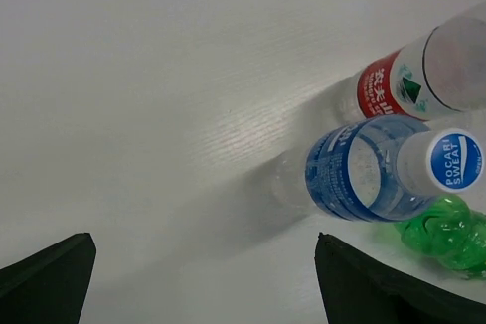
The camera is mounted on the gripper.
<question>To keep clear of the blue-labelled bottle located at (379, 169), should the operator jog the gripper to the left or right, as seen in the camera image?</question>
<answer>Left.</answer>
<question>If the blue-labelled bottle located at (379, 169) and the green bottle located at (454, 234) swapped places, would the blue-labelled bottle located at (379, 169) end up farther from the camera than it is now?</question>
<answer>Yes.</answer>
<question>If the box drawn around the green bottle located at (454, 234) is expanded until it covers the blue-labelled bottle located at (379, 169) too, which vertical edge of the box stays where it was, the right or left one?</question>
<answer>Right.</answer>
